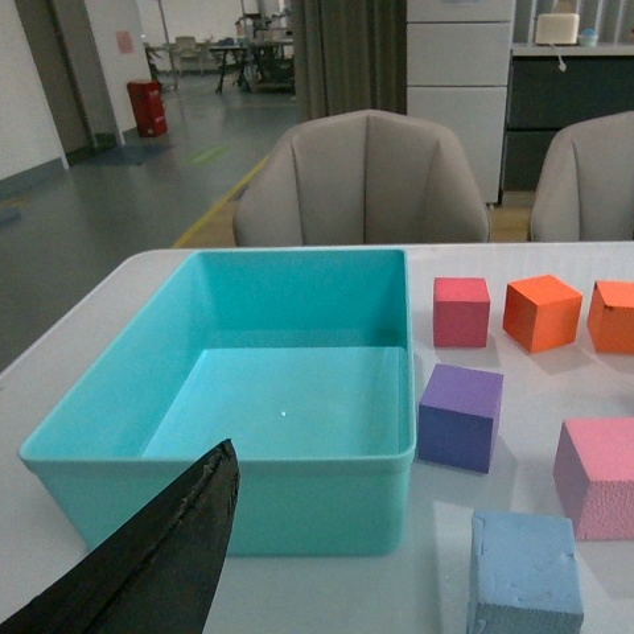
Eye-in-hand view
Prompt: Suppose another picture is butted against this photo's right edge. Is the blue block near x=525, y=571 nearer that shared border than the opposite edge?
Response: yes

Prompt: Would tapping the blue block near x=525, y=571 from the left move it closer to the middle of the image?
Response: no

Prompt: If I widen the canvas only on the side opposite where the pink block near x=609, y=472 lies relative to the gripper, do I extend the left or right edge?
Response: left

